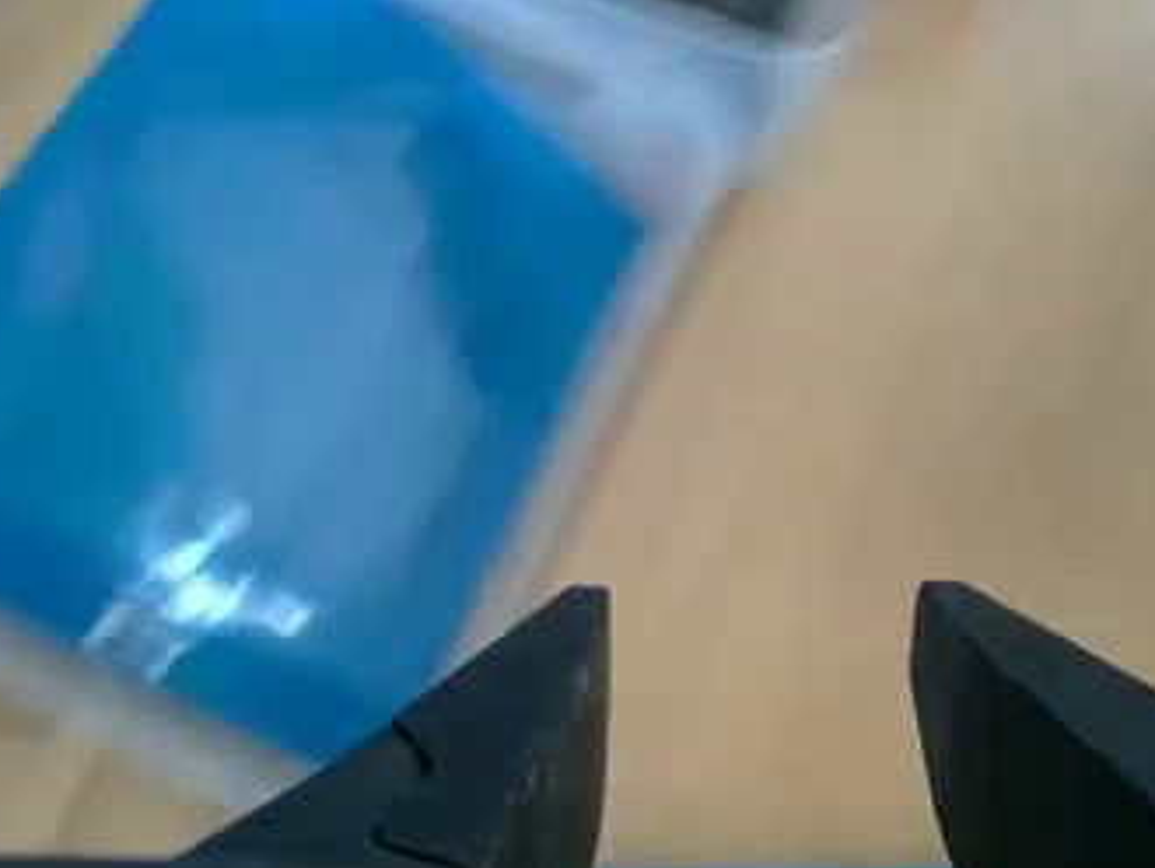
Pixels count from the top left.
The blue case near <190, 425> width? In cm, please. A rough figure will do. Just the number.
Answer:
13
